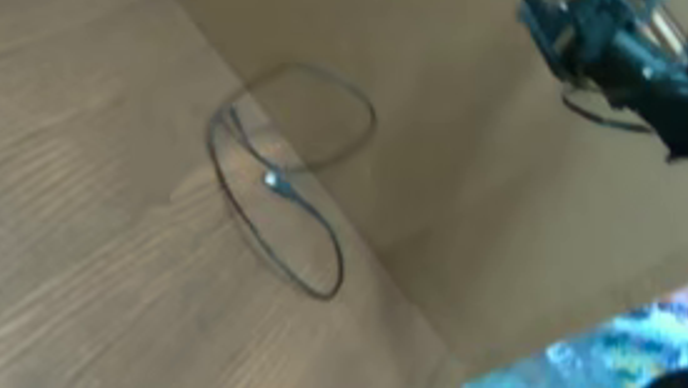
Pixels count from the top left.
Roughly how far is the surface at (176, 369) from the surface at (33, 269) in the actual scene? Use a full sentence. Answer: A string stretched from the surface at (176, 369) to the surface at (33, 269) would measure 6.1 in.
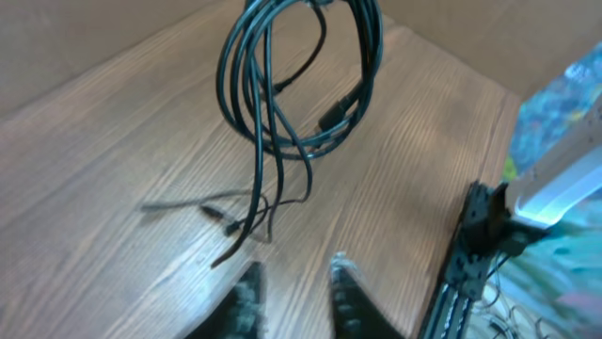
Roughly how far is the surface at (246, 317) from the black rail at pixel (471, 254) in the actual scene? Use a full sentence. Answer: A string stretched from the surface at (246, 317) to the black rail at pixel (471, 254) would measure 22.3 in.
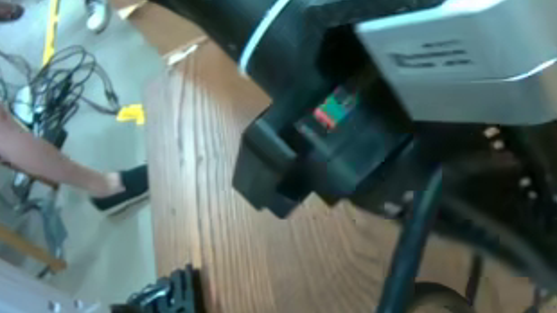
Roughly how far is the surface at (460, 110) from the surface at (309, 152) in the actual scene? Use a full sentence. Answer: A string stretched from the surface at (460, 110) to the surface at (309, 152) would measure 1.7 in.
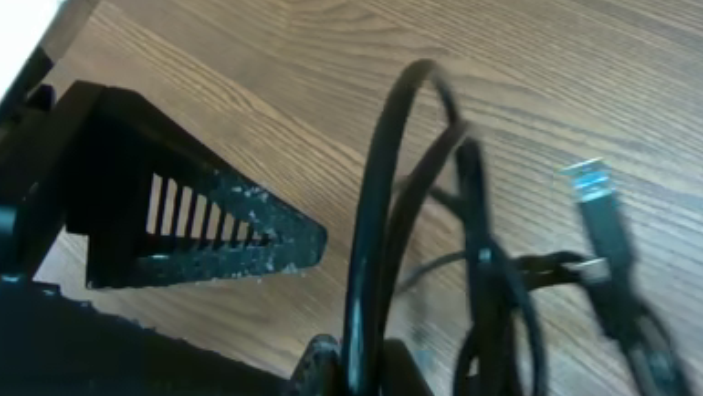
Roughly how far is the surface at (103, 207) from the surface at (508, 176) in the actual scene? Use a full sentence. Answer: A string stretched from the surface at (103, 207) to the surface at (508, 176) would measure 14.0 in.
